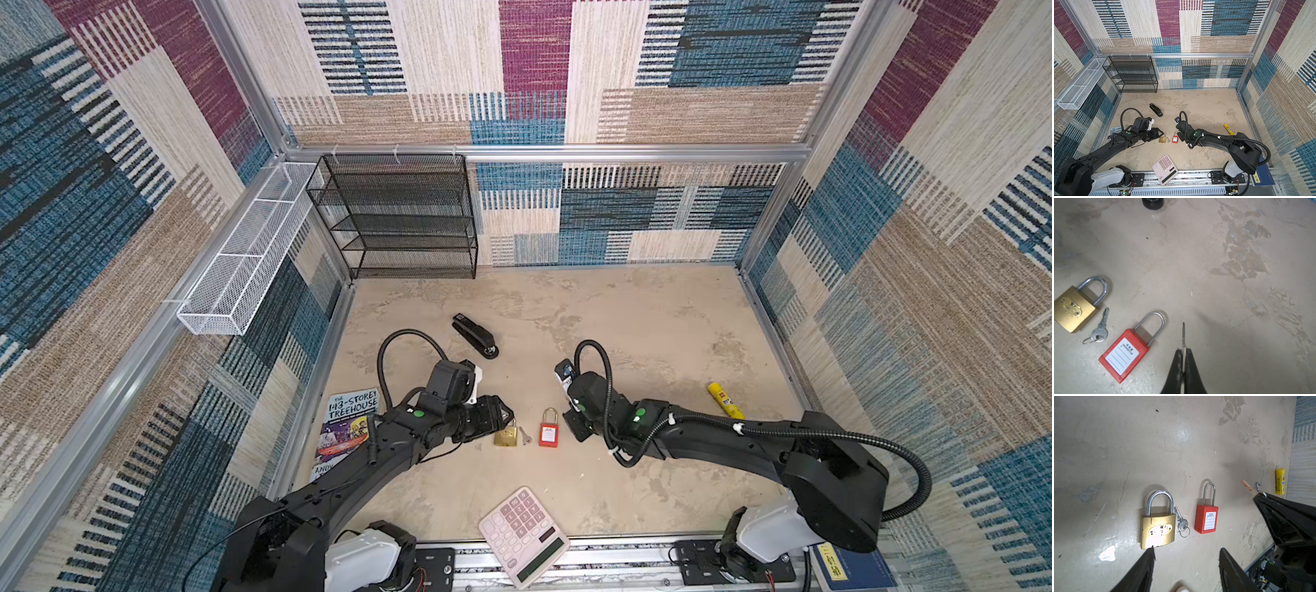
the brass padlock at <1158, 529> L-R distance from jaws: left 3.6 cm
the brass padlock at <1158, 529> approach depth from the fingertips: 4.9 cm
